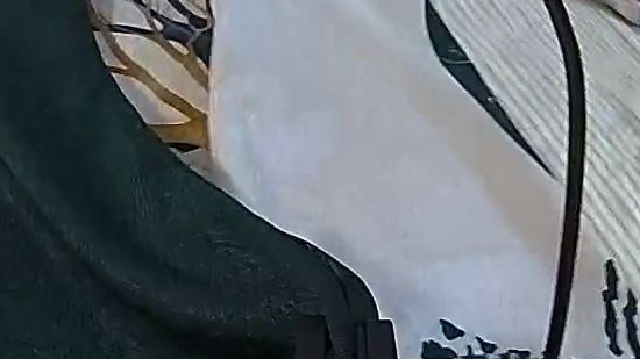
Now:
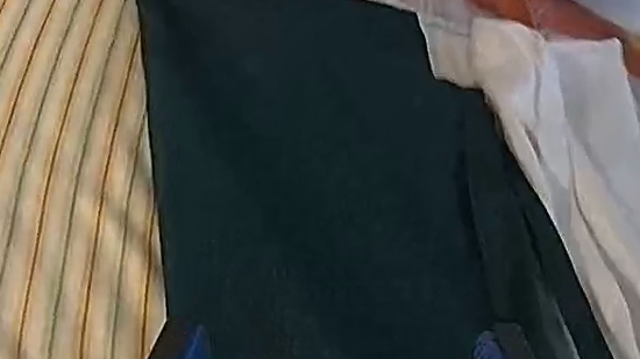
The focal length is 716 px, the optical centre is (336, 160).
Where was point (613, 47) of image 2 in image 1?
out of view
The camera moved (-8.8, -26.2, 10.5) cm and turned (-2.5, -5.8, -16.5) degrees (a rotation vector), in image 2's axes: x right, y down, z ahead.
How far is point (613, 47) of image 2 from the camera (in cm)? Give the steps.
Match in image 1: out of view, so can't triangulate
Depth ~ 39.6 cm
